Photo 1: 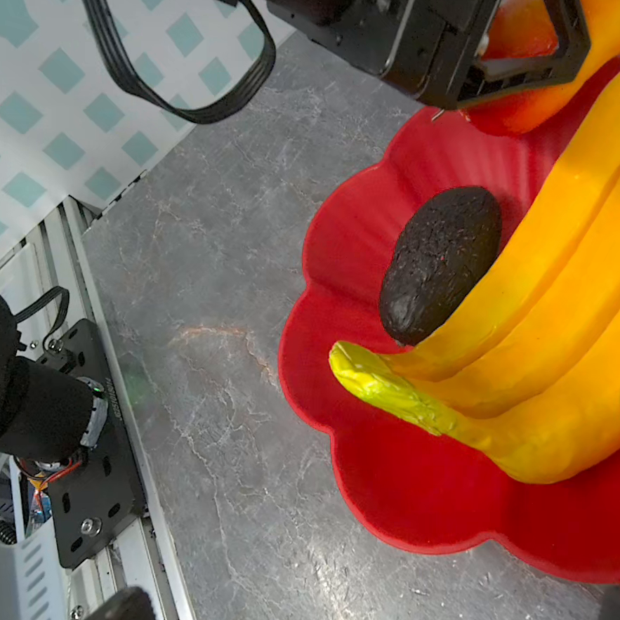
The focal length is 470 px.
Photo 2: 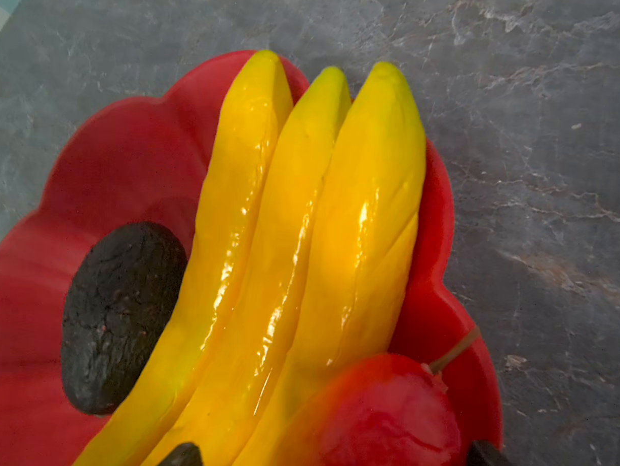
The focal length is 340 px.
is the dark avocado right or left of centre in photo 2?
left
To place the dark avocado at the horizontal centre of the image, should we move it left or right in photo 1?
left
